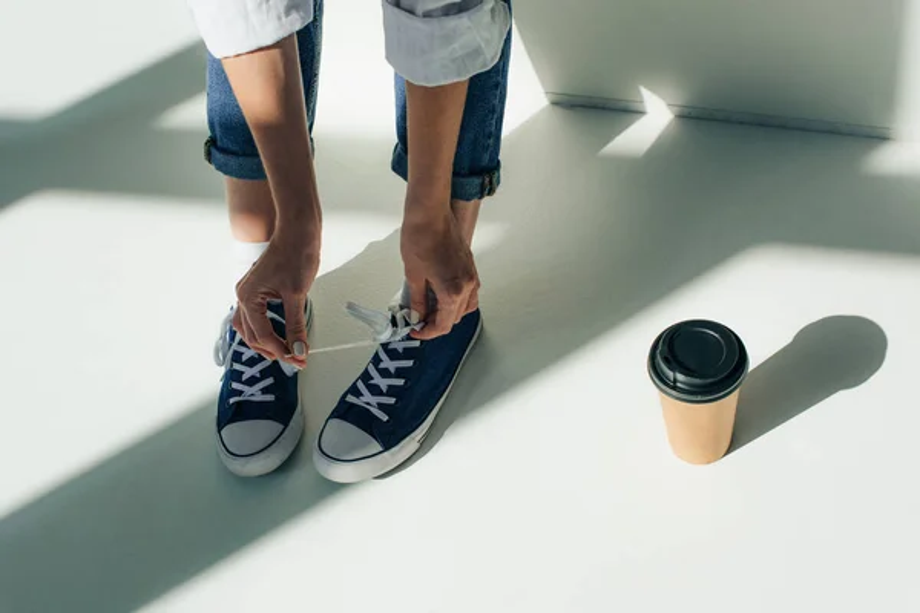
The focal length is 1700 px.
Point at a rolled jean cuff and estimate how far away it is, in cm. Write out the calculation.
Pixel: (459, 181)
Edge pixels: (391, 163), (497, 190)
Size in pixels = √((497 − 391)² + (190 − 163)²) = 109 px
Actual size ≈ 10.1 cm
Distance = focal length × actual size ÷ size in pixels = 1700 × 10.1 ÷ 109 = 157.5 cm
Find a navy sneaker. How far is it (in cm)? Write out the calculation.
Pixel: (393, 399)
Edge pixels: (330, 478), (477, 310)
Size in pixels = √((477 − 330)² + (478 − 310)²) = 223 px
Actual size ≈ 21.5 cm
Distance = focal length × actual size ÷ size in pixels = 1700 × 21.5 ÷ 223 = 163.9 cm
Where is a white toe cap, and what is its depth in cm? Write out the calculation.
Pixel: (347, 442)
Edge pixels: (321, 435), (382, 449)
Size in pixels = √((382 − 321)² + (449 − 435)²) = 63 px
Actual size ≈ 5.9 cm
Distance = focal length × actual size ÷ size in pixels = 1700 × 5.9 ÷ 63 = 159.2 cm
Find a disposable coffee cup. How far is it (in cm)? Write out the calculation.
Pixel: (698, 386)
Edge pixels: (696, 321), (701, 463)
Size in pixels = √((701 − 696)² + (463 − 321)²) = 142 px
Actual size ≈ 12.6 cm
Distance = focal length × actual size ÷ size in pixels = 1700 × 12.6 ÷ 142 = 150.8 cm
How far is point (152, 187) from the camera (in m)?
1.97
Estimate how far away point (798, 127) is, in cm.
190.9
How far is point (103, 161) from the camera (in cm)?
201.4
